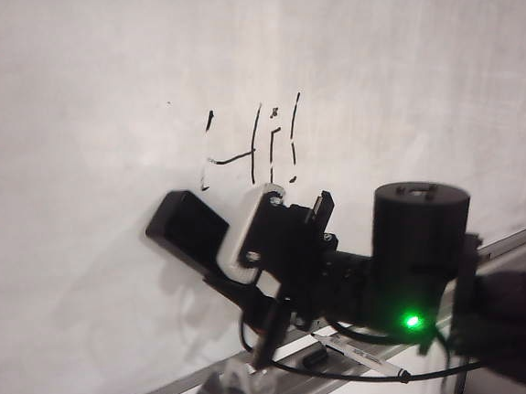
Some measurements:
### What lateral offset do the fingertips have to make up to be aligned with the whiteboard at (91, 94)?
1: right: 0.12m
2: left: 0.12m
2

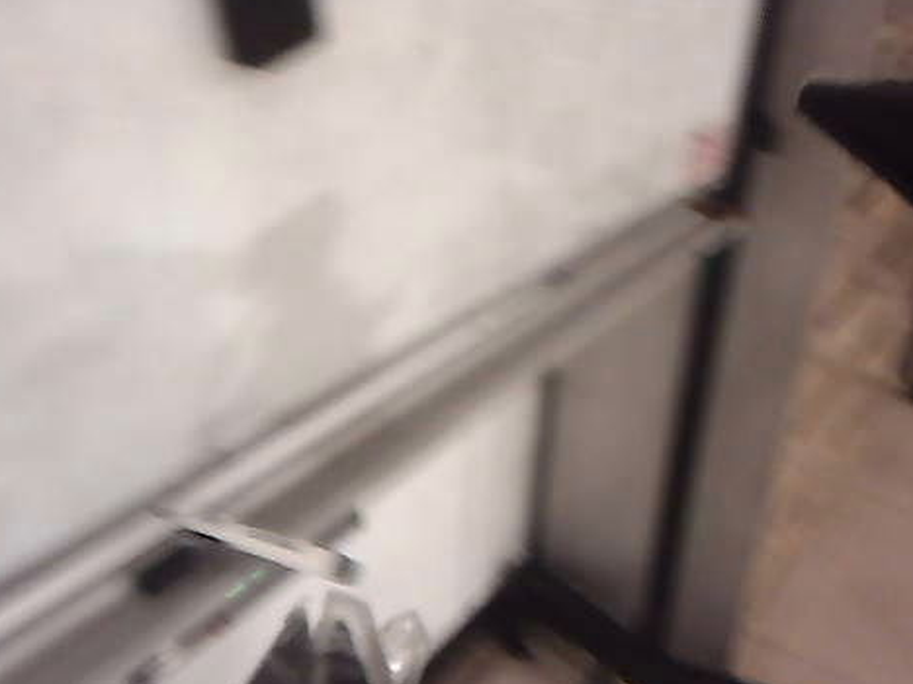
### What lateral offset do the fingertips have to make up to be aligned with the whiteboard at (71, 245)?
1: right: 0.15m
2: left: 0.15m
2

